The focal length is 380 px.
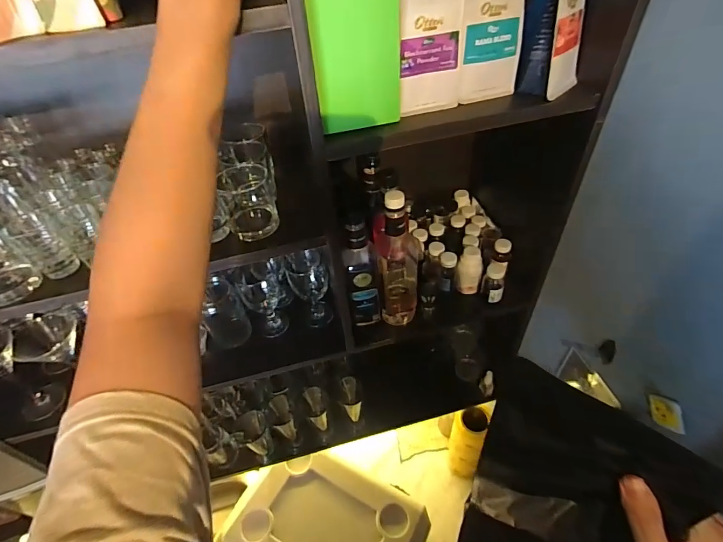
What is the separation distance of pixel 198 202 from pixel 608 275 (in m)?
0.606

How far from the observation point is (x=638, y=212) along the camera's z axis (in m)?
0.538

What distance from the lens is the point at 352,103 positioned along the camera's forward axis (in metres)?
0.435

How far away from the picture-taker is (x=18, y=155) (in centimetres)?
56.2

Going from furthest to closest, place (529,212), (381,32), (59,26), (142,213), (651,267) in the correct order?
(529,212)
(651,267)
(381,32)
(59,26)
(142,213)

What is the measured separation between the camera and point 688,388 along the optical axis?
1.604 feet

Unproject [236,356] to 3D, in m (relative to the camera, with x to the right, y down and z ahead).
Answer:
(-0.311, 0.214, 0.947)

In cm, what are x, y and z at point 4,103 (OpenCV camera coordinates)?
(-54.3, -25.4, 57.6)

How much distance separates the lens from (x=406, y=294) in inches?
29.67

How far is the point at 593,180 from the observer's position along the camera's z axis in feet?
2.054

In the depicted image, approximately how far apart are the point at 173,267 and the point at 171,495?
14.9cm

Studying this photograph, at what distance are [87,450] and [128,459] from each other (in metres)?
0.023

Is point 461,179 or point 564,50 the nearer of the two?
point 564,50

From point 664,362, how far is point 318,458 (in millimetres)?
824

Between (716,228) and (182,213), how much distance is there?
530 mm

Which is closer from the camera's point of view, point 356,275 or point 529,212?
point 356,275

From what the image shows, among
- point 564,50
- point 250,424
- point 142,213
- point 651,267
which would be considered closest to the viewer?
point 142,213

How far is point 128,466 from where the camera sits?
0.727ft

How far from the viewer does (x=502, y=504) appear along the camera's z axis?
1.119 feet

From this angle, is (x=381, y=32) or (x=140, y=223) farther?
(x=381, y=32)

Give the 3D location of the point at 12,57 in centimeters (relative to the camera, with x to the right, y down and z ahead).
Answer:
(-29.8, -18.2, 32.4)

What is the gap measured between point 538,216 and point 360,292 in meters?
0.379

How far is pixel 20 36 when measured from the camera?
0.324 metres
